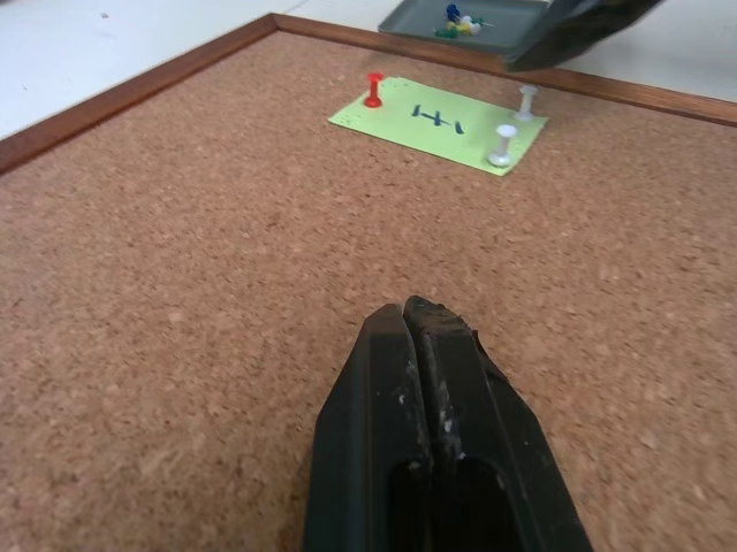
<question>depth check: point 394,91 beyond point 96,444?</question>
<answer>Yes</answer>
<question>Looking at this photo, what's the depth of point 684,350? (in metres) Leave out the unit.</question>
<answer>0.103</answer>
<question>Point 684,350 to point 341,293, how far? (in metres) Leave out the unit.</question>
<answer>0.082</answer>
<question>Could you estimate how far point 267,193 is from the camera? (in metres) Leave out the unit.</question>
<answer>0.143</answer>
